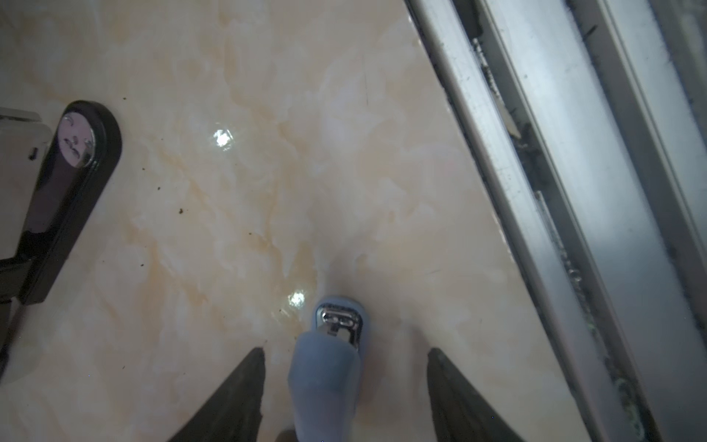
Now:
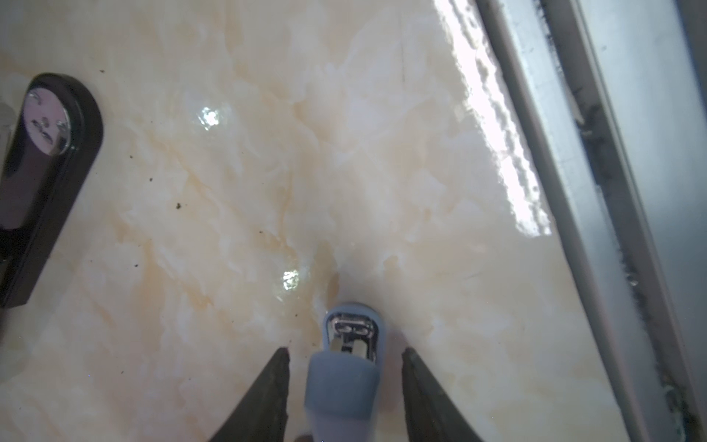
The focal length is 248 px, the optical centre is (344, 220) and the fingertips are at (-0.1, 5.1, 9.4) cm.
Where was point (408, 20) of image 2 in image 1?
[369, 55]
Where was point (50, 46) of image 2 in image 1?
[84, 77]
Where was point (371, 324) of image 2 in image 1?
[356, 317]
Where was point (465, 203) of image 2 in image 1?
[423, 206]
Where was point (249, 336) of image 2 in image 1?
[238, 330]
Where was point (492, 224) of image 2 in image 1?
[447, 224]
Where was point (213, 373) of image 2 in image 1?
[205, 367]
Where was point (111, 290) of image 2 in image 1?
[119, 288]
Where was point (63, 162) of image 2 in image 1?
[86, 173]
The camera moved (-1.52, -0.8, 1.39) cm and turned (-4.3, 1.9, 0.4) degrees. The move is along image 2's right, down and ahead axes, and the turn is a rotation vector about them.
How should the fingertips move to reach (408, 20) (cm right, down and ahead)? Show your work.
Same point in image 1: (369, 55)
Lens distortion: small
With the camera's turn undone = (369, 55) rotated by (4.3, -1.9, -0.4) degrees = (361, 27)
Shift in x = 361 - 408 = -47 px
Pixels from centre = 361 - 344 = 17 px
Depth = (focal length × move right - pixels from centre × move ahead) / shift = (248 × (-1.52) - 17 × 1.39) / (-47) = (-376.96 - 23.63) / (-47) = -400.59 / (-47) = 8.5 cm
Right of the camera ≈ 2.2 cm
Down from the camera ≈ -6.5 cm
From the fingertips = (right, down, depth) - fingertips = (2.2, -6.5, 8.5) - (-0.1, 5.1, 9.4) = (2.3, -11.6, -0.9) cm
If I closed now, would that point be between the fingertips? no
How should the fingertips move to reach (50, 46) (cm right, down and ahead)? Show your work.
Same point in image 1: (84, 77)
Lens distortion: small
With the camera's turn undone = (84, 77) rotated by (4.3, -1.9, -0.4) degrees = (51, 47)
Shift in x = 51 - 50 = 1 px, too small to triangulate
Estimated depth ≈ 11.7 cm
Right of the camera ≈ -13.9 cm
Down from the camera ≈ -7.7 cm
From the fingertips = (right, down, depth) - fingertips = (-13.9, -7.7, 11.7) - (-0.1, 5.1, 9.4) = (-13.8, -12.8, 2.3) cm
If I closed now, would that point be between the fingertips? no
